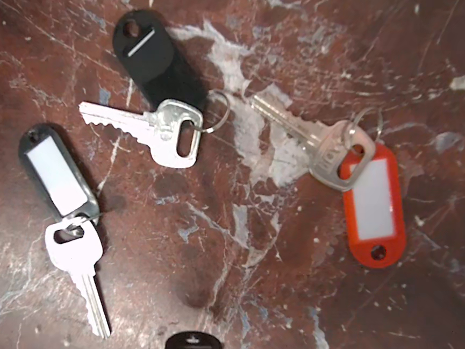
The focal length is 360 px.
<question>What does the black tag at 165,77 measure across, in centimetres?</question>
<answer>2.1 cm</answer>
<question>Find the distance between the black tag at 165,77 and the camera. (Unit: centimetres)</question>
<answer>14.9 cm</answer>
